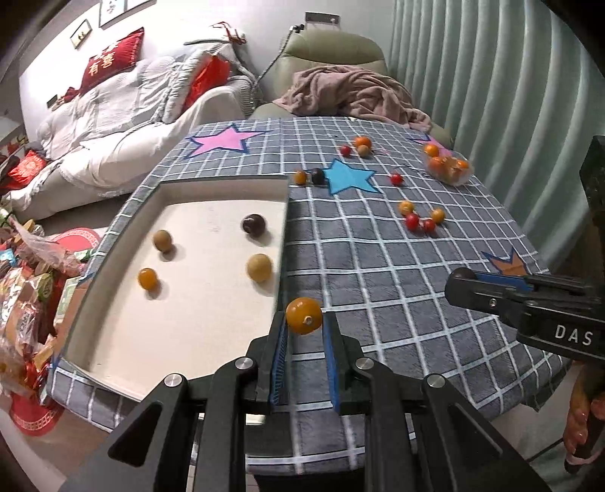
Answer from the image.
1. What would the coordinates of the blue star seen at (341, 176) be in the camera's reference frame (x right, y forward, z up), in centimeters?
[6.1, 37.7, 13.9]
